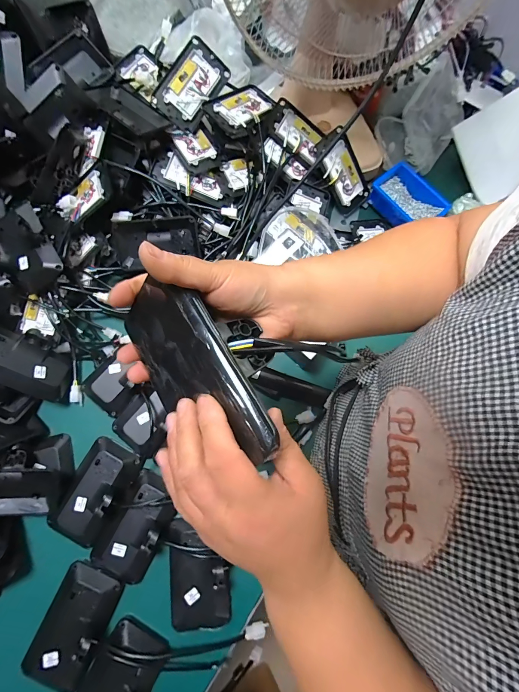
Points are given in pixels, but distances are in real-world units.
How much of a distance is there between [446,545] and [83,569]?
0.561 metres

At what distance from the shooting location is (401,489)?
9.18 inches

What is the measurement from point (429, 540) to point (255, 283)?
0.210m

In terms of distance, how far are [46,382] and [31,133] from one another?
0.459 metres

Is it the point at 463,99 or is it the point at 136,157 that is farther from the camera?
the point at 463,99

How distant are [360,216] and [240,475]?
0.674 meters

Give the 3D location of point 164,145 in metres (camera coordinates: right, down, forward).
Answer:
(-0.185, -0.390, 0.601)

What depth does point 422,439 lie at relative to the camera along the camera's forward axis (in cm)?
22.8

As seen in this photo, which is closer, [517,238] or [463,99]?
[517,238]

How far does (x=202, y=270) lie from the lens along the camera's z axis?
21.3 centimetres

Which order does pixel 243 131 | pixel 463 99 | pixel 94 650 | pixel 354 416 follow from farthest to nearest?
pixel 463 99 → pixel 243 131 → pixel 94 650 → pixel 354 416

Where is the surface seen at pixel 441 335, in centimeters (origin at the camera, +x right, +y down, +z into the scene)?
(14.0, -0.8, 23.7)

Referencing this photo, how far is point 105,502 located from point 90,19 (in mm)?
902

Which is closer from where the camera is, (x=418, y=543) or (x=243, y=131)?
(x=418, y=543)

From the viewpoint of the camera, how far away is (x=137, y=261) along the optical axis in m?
0.606

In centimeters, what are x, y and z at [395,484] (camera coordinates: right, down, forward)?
(10.5, 10.7, 23.9)

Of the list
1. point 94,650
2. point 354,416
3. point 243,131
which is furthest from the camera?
point 243,131

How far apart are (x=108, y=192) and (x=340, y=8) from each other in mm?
433

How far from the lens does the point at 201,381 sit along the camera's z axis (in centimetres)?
21.1

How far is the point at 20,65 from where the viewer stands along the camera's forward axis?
1.783 feet

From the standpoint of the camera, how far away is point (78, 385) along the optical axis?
1.878 ft

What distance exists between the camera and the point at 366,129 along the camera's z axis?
0.687 meters

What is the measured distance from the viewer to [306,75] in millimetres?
554
